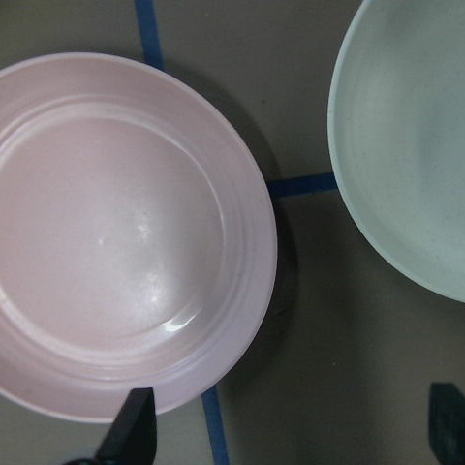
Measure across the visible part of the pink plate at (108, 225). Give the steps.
True span: about 20.3 cm
Opposite edges: (108, 55), (108, 420)
Span in the image = 420 - 55 = 365 px
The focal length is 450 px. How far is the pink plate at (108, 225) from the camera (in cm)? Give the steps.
Distance from the camera = focal length * true span / span in the image = 450 * 20.3 / 365 = 25.0 cm
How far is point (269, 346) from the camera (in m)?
0.275
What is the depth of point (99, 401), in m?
0.267
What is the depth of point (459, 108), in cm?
23.9
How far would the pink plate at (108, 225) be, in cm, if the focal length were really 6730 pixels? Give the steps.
Distance from the camera = focal length * true span / span in the image = 6730 * 20.3 / 365 = 374.3 cm
